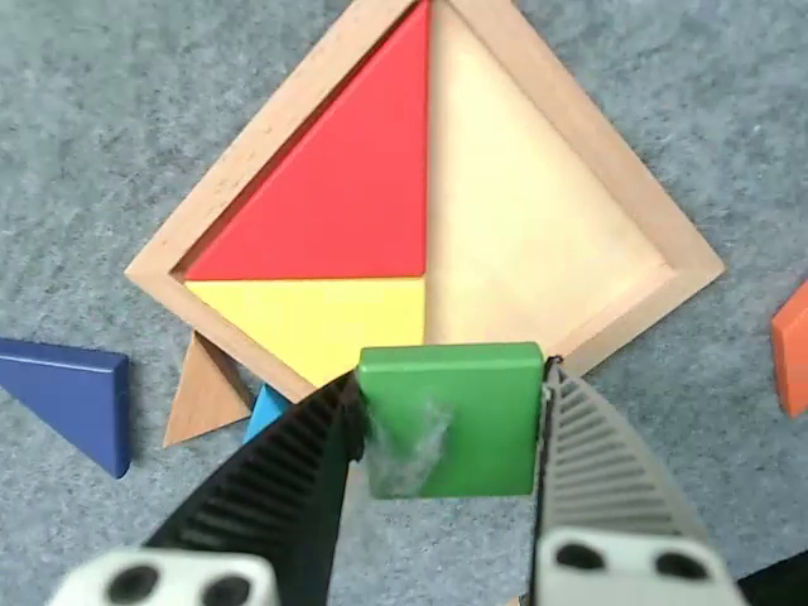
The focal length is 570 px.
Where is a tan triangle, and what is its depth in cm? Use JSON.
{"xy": [208, 393], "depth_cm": 17.7}
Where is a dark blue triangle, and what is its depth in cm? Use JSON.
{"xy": [76, 393], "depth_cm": 17.7}
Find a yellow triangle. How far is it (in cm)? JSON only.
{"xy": [317, 322], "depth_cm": 16.4}
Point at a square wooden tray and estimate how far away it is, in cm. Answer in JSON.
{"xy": [592, 144], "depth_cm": 14.3}
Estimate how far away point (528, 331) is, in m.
0.174
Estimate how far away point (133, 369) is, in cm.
18.4
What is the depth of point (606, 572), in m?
0.070
